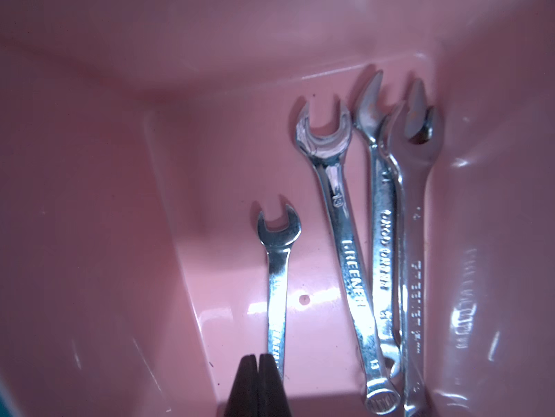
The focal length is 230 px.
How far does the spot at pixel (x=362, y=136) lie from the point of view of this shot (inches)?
Maybe 4.4 inches.
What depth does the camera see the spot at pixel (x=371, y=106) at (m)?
It's roughly 0.106 metres from the lens.
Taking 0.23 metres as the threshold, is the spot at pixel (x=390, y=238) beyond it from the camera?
no
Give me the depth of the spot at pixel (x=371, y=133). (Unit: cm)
It's about 10.9 centimetres away.
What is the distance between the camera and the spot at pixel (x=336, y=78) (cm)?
Estimated at 10.6 centimetres.
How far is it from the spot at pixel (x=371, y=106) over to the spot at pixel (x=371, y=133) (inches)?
Around 0.4 inches.
